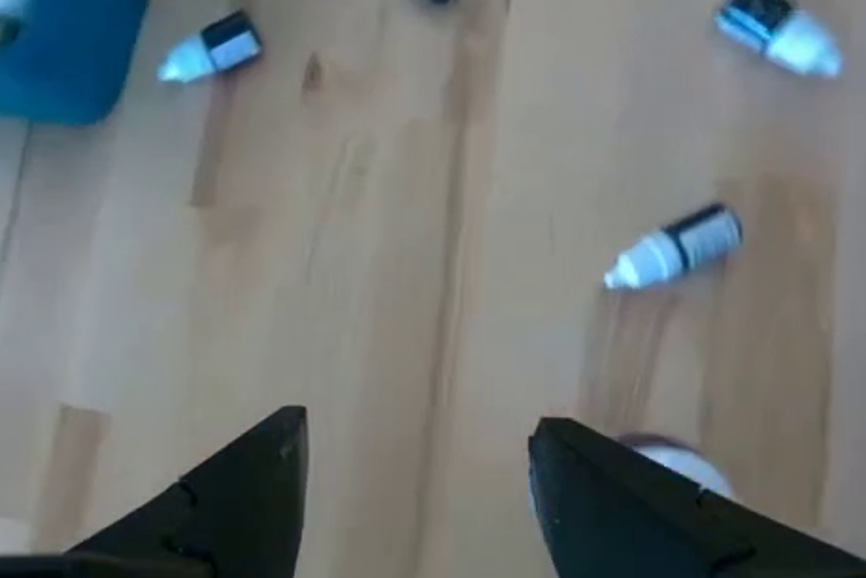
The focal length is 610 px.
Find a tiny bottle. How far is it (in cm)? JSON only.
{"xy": [699, 237], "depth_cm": 21.8}
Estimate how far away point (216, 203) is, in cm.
27.5
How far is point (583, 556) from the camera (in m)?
0.09
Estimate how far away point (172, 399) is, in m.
0.26
